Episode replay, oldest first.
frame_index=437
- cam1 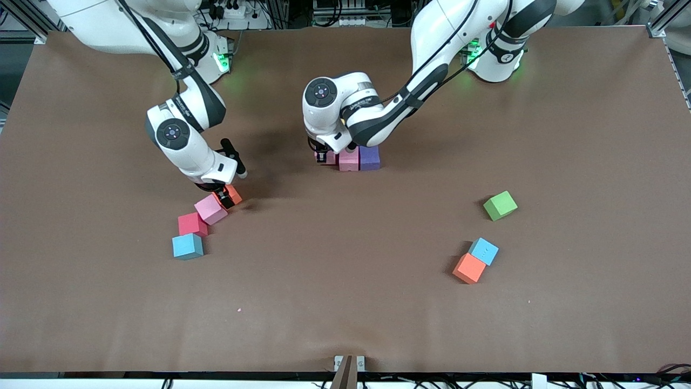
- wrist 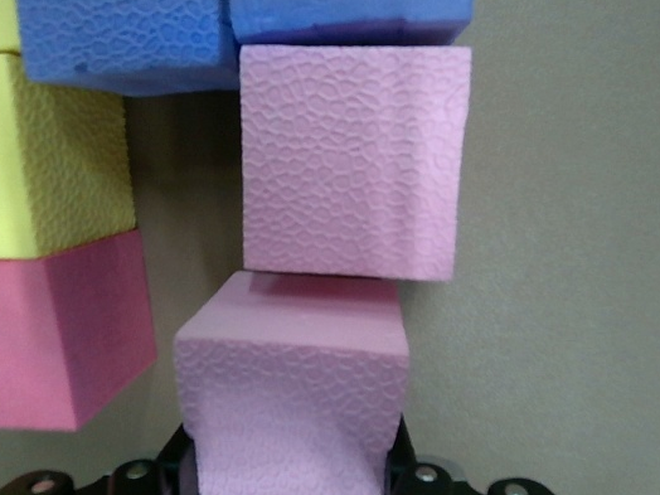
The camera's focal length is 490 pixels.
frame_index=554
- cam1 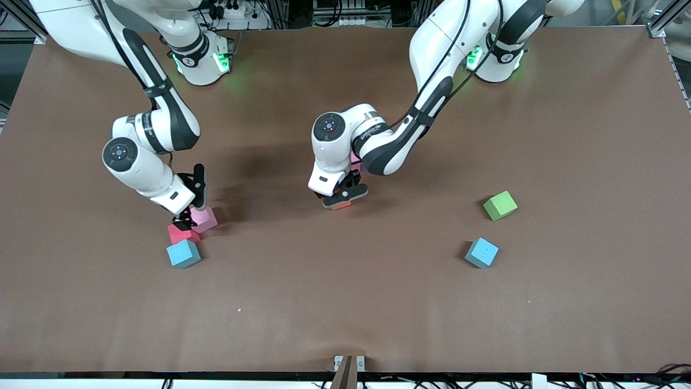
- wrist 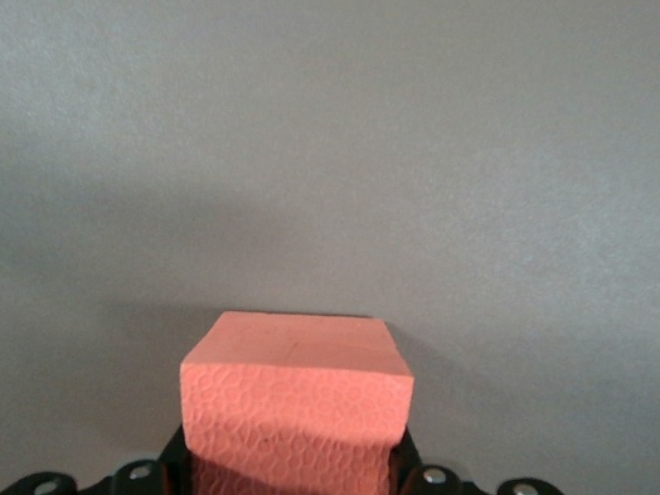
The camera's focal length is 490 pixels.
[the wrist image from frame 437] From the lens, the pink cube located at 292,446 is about 12.4 cm away.
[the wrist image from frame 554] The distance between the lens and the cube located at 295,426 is 12.4 cm.
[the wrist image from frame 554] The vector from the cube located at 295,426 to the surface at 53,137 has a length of 14.2 cm.
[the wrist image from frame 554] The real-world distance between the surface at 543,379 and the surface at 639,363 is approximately 3.9 cm.
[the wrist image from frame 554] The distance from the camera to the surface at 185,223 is 18.5 cm.
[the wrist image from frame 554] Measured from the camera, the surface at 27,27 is 18.1 cm away.
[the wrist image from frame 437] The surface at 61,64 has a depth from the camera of 13.5 cm.
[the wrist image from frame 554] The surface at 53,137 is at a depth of 18.3 cm.
